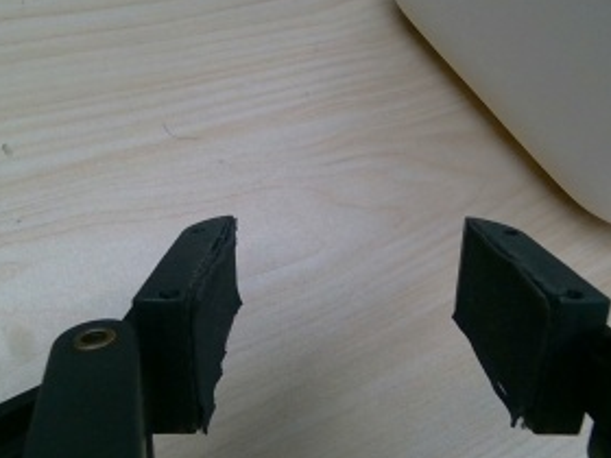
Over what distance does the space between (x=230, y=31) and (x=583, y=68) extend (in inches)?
5.25

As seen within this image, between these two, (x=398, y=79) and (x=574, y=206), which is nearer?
(x=574, y=206)

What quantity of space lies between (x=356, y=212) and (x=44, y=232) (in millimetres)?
98

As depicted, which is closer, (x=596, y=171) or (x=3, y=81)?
(x=596, y=171)

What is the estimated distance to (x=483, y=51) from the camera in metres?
0.173

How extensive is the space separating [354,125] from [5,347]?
0.133 m

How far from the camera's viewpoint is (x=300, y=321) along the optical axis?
0.138m

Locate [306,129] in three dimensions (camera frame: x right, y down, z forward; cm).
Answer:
(0.0, -3.7, 17.6)

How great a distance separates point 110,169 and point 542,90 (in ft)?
0.479

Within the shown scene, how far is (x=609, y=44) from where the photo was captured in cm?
13.0

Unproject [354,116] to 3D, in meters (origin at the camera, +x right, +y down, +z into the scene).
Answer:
(0.019, -0.043, 0.183)

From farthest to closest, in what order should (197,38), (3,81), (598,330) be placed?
(197,38) > (3,81) > (598,330)

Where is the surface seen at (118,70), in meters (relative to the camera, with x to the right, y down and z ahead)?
(-0.071, -0.060, 0.180)

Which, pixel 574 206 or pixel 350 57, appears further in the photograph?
pixel 350 57

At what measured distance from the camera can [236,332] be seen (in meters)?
0.135

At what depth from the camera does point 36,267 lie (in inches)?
5.41

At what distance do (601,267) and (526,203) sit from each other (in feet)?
0.106

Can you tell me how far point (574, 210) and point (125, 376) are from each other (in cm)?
16.6

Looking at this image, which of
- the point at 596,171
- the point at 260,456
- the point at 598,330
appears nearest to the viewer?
the point at 598,330

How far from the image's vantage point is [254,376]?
12.9 cm

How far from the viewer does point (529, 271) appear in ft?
0.257

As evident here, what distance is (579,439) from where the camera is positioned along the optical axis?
0.126 m

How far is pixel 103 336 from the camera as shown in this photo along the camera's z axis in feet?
0.229
